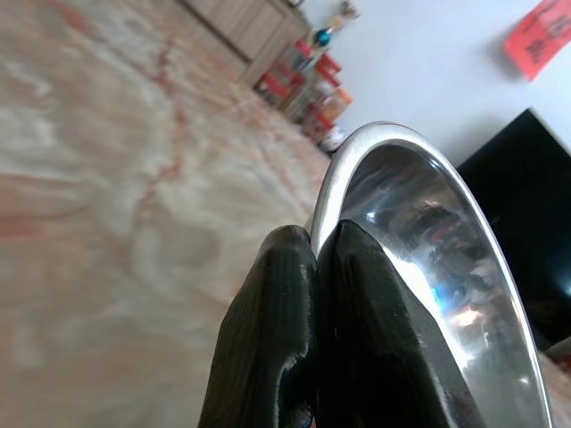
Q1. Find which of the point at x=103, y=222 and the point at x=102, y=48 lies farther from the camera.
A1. The point at x=102, y=48.

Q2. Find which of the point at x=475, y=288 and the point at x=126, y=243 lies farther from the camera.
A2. The point at x=126, y=243.

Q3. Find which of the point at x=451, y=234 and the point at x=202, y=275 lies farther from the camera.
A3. The point at x=202, y=275.

